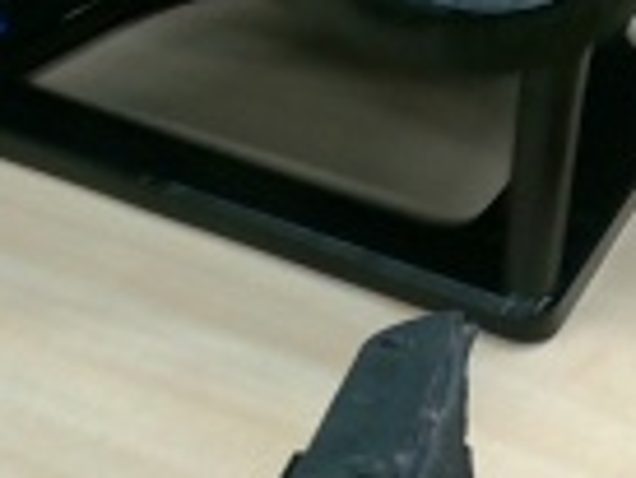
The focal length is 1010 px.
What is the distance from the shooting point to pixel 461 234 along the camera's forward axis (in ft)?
1.02

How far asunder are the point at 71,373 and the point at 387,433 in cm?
22.2

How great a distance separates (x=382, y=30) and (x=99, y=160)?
0.14 m

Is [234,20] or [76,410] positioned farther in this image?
[234,20]

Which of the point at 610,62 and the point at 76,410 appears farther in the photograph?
the point at 610,62

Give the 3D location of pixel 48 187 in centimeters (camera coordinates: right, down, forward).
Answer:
(-8.4, -1.6, 36.0)

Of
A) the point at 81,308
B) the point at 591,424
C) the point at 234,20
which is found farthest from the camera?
the point at 234,20

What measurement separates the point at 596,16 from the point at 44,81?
0.802 feet

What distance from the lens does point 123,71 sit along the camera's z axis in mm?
421

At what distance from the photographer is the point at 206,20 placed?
0.46m

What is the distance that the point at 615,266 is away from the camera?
317 mm

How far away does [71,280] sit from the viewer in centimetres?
32.0

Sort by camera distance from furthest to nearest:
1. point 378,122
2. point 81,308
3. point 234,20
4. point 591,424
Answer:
point 234,20 → point 378,122 → point 81,308 → point 591,424

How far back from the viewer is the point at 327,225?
0.32 m

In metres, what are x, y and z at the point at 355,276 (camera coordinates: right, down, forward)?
(0.012, 0.011, 0.311)

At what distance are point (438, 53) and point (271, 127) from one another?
0.511 feet

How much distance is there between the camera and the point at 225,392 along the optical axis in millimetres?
279

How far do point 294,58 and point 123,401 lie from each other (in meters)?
0.20

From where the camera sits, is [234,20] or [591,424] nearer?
[591,424]

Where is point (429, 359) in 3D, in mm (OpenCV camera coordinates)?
(10, 11, 91)

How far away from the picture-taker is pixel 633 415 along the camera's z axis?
264 mm

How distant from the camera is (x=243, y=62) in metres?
0.43
